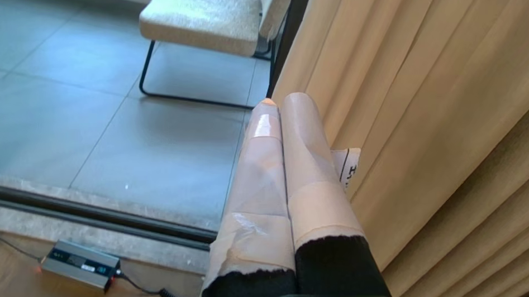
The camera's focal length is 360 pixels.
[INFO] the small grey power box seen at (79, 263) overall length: 22 centimetres.
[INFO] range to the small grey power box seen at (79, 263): 111 centimetres.
